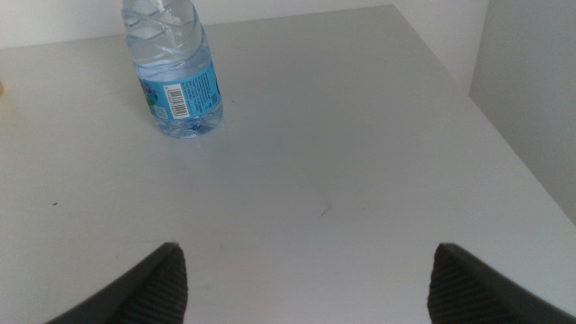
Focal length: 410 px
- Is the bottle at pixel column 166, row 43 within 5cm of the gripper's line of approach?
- no
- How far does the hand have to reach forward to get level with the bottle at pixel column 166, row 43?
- The bottle at pixel column 166, row 43 is 24.0cm ahead.
